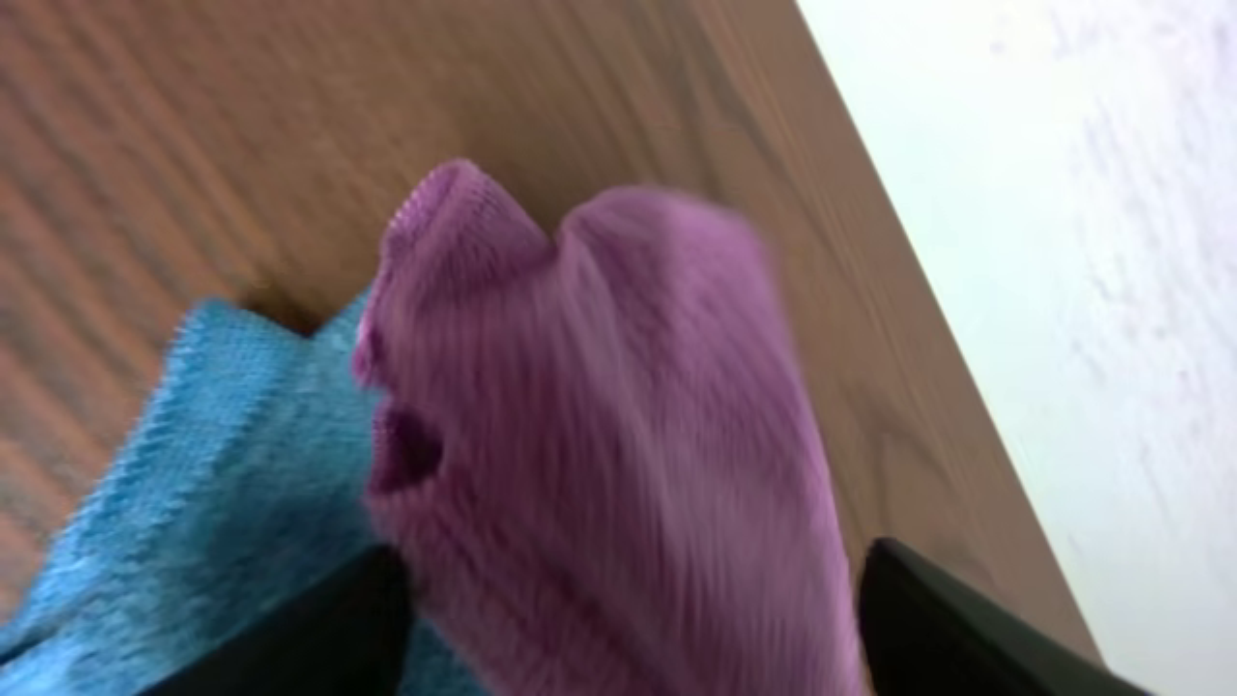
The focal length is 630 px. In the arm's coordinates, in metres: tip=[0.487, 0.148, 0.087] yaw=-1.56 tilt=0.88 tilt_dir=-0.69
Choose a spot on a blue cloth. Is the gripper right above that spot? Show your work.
Blue cloth: at (221, 519)
Spot straight below the gripper: (401, 518)
Error right in the image ≈ -0.045 m
Error up in the image ≈ 0.003 m
Image right, in the arm's axes = (cos(yaw), sin(yaw)) = (cos(-1.56), sin(-1.56)) = (0.011, -1.000)
Image up, in the arm's axes = (-sin(yaw), cos(yaw)) = (1.000, 0.011)
Move = error right · image right + error up · image up = -0.045 · (0.011, -1.000) + 0.003 · (1.000, 0.011) = (0.003, 0.045) m
New position = tip + move = (0.487, 0.148) + (0.003, 0.045) = (0.490, 0.193) m
Length of the move = √(0.003² + 0.045²) = 0.045 m
Lined up (within 0.02 m)? 0.045 ≥ 0.02, so no
